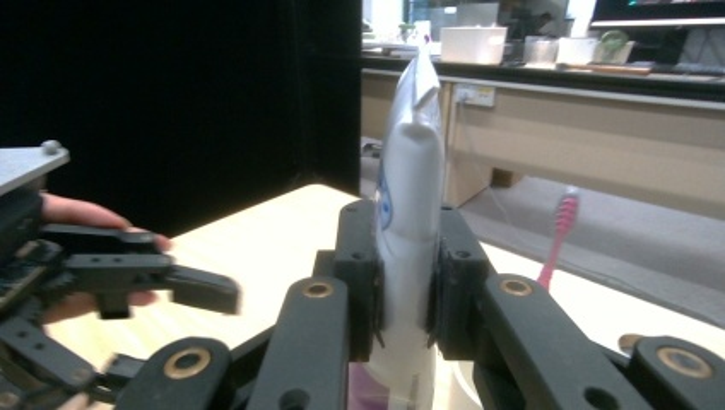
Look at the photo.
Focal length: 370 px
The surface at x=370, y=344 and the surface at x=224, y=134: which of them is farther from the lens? surface at x=224, y=134
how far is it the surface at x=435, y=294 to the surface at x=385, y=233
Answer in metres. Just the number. 0.02
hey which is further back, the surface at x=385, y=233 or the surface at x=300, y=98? surface at x=300, y=98
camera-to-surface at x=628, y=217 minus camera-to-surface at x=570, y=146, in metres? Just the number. 0.47
